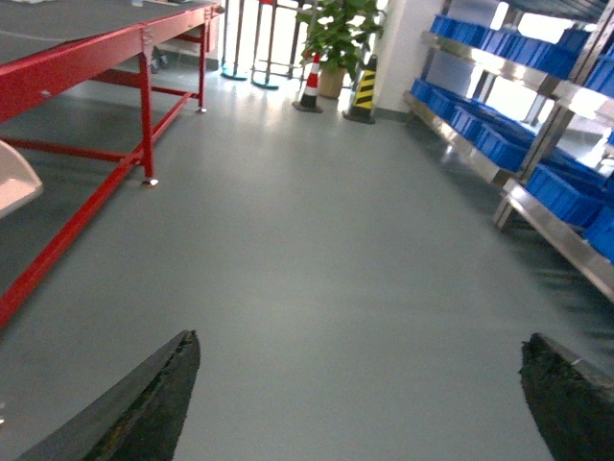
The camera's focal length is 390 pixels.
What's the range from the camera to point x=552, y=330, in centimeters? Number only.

180.2

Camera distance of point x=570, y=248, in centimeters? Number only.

182.8

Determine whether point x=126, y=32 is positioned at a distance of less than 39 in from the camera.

nope

